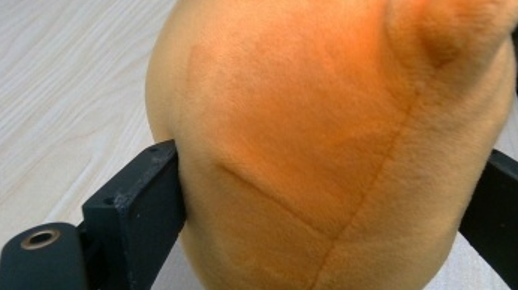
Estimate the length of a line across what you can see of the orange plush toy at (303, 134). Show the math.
Physical size ≈ 8.6 cm
Opposite edges: (153, 134), (497, 134)
Size in pixels = 497 − 153 = 344 px
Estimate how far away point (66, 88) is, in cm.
21.5
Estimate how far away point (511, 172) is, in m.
0.073
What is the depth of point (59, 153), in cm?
18.0
